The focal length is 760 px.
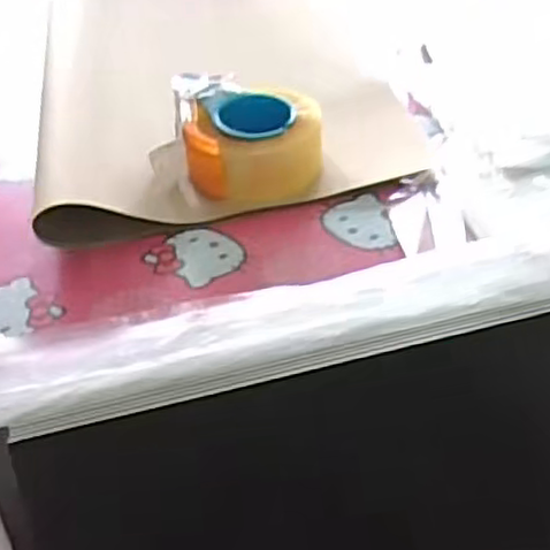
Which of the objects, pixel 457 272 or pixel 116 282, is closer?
pixel 457 272

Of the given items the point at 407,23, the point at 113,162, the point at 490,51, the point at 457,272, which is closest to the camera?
the point at 457,272

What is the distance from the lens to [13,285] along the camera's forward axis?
2.156 feet

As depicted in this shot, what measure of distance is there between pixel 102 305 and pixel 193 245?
0.099 m

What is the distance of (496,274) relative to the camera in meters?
0.354

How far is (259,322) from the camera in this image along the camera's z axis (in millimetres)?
342

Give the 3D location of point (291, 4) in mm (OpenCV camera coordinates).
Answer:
(24, -390, 1116)

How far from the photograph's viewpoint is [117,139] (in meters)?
0.794

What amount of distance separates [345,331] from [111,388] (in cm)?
10.6

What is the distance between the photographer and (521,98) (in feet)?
2.557

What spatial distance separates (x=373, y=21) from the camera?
1.019 meters

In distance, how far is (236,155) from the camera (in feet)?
2.290

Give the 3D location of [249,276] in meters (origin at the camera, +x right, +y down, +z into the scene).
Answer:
(-0.022, 0.002, 0.636)

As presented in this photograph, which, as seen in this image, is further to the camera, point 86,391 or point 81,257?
point 81,257

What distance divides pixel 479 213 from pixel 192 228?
0.820 feet

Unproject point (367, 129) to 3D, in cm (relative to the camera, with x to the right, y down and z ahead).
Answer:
(9.4, -14.8, 78.6)

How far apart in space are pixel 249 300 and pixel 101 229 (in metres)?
0.354

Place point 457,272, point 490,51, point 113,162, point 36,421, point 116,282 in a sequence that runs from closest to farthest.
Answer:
point 36,421 → point 457,272 → point 116,282 → point 113,162 → point 490,51

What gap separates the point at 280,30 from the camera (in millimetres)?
1035

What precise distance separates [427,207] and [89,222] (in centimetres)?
29.9

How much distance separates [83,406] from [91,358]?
2.1cm

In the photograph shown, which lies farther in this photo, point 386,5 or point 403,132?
point 386,5

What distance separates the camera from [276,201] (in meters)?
0.704
